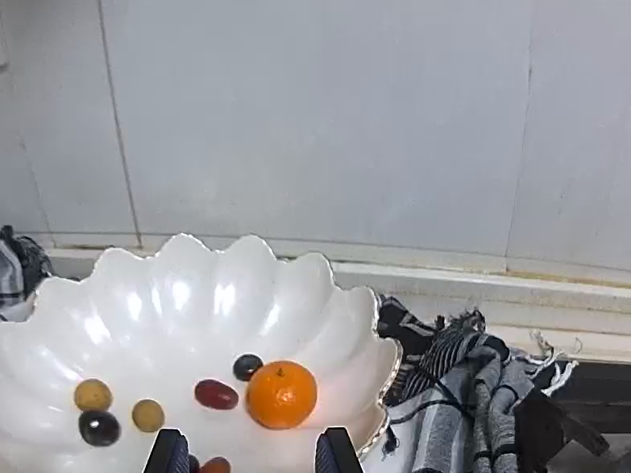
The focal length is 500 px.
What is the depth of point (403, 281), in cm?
41.3
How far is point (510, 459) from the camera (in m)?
0.241
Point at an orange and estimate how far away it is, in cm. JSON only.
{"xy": [282, 388], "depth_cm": 31.7}
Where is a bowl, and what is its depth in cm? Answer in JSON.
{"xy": [161, 323], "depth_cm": 41.1}
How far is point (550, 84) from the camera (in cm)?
29.5
